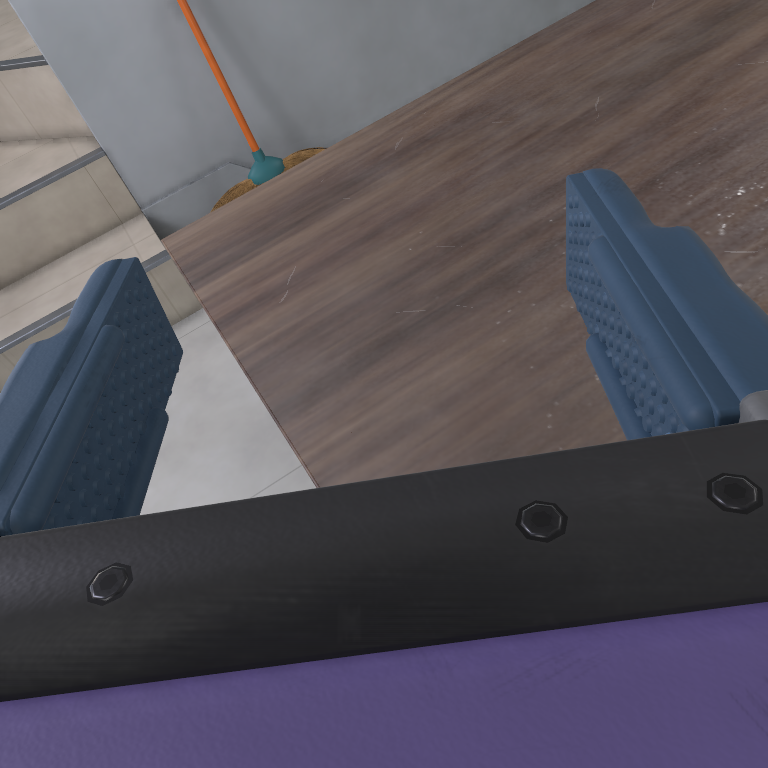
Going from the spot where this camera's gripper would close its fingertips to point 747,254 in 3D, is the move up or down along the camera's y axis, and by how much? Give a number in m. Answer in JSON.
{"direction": "up", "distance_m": 0.050}

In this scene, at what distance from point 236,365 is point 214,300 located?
112.1cm

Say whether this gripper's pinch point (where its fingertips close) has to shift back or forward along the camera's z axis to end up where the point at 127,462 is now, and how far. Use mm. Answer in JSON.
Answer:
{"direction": "back", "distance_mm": 25}

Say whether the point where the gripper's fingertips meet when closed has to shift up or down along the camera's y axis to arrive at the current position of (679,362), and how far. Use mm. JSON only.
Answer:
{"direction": "down", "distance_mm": 23}

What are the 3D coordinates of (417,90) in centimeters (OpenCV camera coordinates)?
(10.5, -92.0, 204.1)

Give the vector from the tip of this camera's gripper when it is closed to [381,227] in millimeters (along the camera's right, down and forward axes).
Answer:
(4, -94, 350)

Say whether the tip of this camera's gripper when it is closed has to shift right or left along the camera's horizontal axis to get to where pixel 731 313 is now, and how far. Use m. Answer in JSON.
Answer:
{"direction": "right", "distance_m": 0.056}

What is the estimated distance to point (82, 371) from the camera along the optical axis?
11.5 centimetres

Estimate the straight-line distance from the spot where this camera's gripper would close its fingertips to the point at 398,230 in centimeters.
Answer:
35.4

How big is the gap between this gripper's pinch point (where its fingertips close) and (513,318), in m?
0.266

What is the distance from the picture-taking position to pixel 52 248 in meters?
1.763

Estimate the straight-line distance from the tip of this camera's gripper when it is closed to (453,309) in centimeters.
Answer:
27.6

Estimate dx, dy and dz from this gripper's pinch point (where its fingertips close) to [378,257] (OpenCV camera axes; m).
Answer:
(0.002, -0.066, 0.327)

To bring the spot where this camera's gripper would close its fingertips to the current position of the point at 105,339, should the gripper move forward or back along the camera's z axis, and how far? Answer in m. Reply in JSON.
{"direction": "back", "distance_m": 0.029}

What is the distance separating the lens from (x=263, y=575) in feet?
0.206

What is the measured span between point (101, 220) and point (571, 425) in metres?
1.751

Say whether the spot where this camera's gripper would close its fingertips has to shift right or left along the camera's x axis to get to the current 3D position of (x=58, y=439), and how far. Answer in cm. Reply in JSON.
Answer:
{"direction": "left", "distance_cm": 4.5}

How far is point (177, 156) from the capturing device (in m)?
1.793

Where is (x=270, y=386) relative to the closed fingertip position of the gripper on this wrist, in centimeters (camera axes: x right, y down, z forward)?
(-6.7, 2.8, 26.9)

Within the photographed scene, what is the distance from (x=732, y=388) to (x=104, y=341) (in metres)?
0.105
